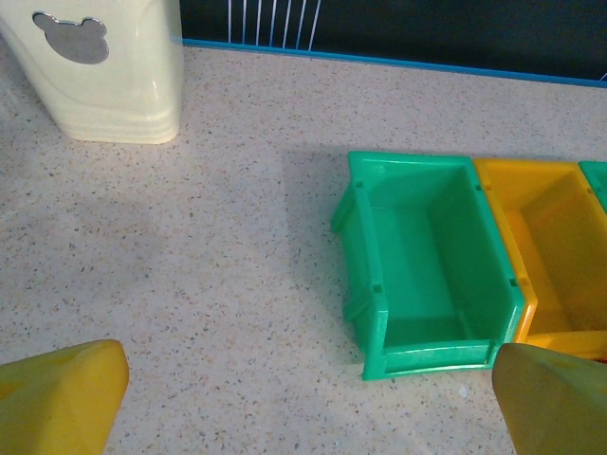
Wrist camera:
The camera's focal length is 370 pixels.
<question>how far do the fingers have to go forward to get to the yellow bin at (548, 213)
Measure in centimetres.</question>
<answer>28 centimetres.</answer>
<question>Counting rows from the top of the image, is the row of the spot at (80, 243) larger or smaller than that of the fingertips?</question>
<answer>Smaller.</answer>
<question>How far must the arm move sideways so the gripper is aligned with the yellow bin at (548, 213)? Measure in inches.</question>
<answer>10 inches right.</answer>
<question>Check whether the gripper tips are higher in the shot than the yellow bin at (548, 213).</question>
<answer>No.</answer>
